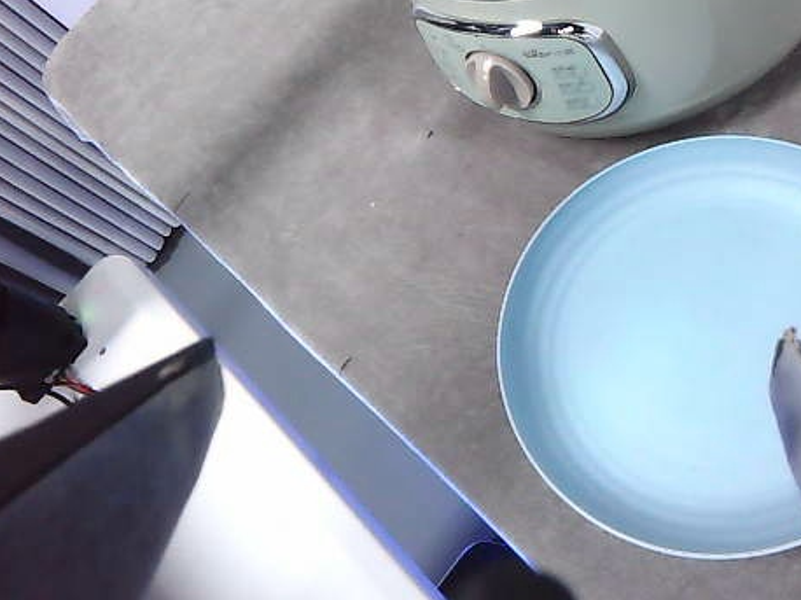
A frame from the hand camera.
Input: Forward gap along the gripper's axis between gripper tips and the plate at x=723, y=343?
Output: Roughly 8.2in.
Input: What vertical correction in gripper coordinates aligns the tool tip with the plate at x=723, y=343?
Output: The gripper should go 4.8in down.
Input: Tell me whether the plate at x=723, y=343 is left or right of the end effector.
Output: Looks like right.
